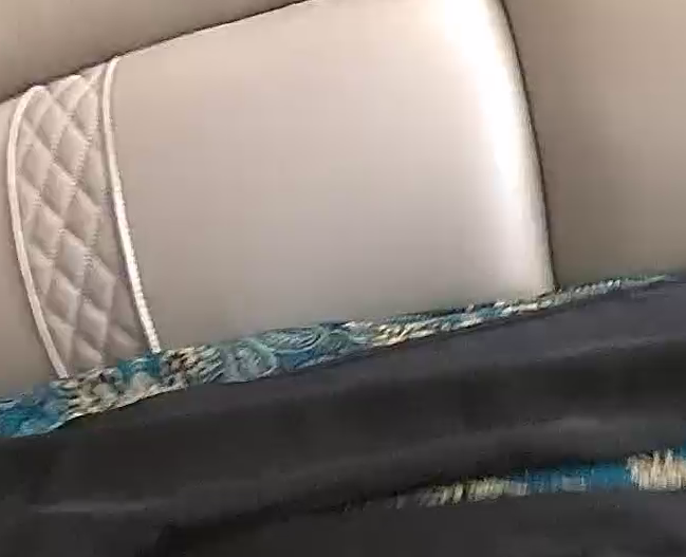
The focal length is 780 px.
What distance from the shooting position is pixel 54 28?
58.0 cm

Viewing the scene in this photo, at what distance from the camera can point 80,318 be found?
55.8cm

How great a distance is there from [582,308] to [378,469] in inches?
8.32

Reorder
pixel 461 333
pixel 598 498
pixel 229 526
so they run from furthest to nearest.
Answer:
pixel 461 333, pixel 229 526, pixel 598 498

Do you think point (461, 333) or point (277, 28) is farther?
point (277, 28)

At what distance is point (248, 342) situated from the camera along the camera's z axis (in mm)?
540

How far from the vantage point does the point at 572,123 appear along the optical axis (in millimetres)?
538

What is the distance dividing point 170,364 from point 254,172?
0.467 ft

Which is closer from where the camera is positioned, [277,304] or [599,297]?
[599,297]

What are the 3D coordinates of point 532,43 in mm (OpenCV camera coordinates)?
(130, -175, 549)

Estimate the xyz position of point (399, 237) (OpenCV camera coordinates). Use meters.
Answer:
(0.038, -0.029, 0.546)

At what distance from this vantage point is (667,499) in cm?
25.3

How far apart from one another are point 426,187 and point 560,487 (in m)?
0.302

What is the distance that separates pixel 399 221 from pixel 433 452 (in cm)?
26.3

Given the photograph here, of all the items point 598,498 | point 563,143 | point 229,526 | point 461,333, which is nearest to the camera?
point 598,498

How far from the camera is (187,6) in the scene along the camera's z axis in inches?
22.58

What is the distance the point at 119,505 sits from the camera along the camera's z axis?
1.074 feet

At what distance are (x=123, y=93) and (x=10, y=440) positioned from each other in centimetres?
25.7

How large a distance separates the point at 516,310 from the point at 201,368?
0.705 ft

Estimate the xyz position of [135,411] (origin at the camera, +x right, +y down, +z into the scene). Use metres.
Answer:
(-0.119, 0.071, 0.433)

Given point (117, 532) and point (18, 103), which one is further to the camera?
point (18, 103)

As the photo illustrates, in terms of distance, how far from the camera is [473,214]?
21.39 inches

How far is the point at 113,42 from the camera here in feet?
1.912
